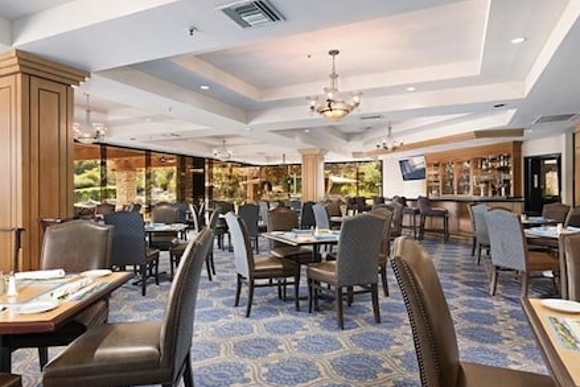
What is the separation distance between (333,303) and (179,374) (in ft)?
8.97

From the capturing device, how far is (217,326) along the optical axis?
3.77 meters

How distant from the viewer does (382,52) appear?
5.29m

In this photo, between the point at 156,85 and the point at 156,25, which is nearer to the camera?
the point at 156,25

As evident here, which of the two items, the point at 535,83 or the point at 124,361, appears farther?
the point at 535,83

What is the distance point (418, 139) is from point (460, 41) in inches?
271

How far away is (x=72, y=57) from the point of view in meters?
4.17

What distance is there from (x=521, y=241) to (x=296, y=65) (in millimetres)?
3693

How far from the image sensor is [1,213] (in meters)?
4.15

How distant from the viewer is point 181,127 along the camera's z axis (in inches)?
364

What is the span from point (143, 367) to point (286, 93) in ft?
19.2

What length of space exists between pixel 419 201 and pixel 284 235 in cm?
615

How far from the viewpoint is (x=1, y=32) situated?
12.3 ft

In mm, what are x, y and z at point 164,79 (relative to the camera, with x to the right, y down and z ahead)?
(-1864, -1691, 5921)

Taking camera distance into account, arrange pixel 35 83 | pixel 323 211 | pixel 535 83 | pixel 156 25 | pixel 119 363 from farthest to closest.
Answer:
1. pixel 323 211
2. pixel 535 83
3. pixel 35 83
4. pixel 156 25
5. pixel 119 363

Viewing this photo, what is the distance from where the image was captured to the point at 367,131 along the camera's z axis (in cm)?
1269

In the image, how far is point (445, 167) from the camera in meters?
12.8

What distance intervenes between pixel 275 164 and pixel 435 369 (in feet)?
60.4

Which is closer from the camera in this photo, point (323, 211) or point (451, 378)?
point (451, 378)

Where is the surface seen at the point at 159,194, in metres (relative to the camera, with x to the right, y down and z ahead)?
(-4.64, 0.04, 14.23)

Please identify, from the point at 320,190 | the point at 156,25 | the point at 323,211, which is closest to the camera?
the point at 156,25

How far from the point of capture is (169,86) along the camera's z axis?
6040 mm

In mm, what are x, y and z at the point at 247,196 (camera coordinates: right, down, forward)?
(-2061, 118, 19600)
